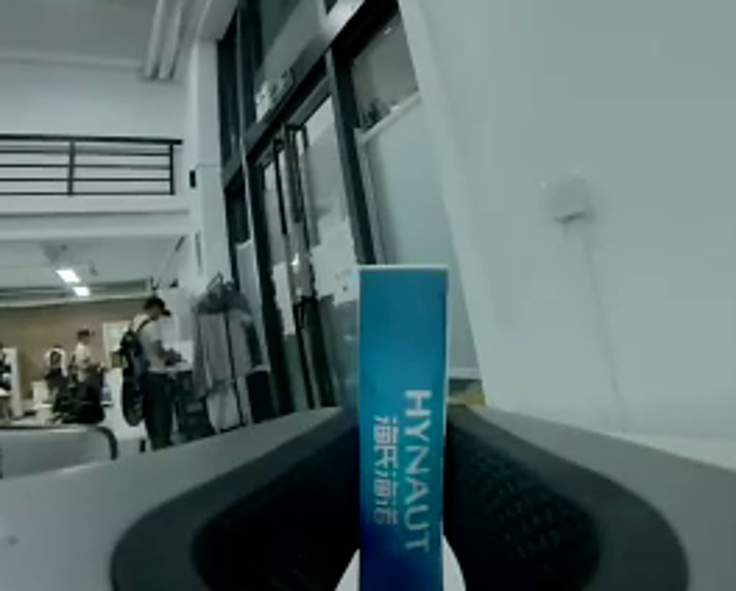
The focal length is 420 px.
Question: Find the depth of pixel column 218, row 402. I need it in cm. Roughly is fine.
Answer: Maybe 371 centimeters.

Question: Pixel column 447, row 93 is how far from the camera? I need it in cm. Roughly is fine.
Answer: It's roughly 111 centimeters from the lens.

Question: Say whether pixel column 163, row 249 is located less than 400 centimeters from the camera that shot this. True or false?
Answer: false

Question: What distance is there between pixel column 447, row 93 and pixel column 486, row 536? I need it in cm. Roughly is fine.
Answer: approx 123 centimeters

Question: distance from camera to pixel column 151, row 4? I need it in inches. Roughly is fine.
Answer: It's roughly 167 inches from the lens.

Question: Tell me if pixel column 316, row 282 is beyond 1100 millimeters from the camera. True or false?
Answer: true

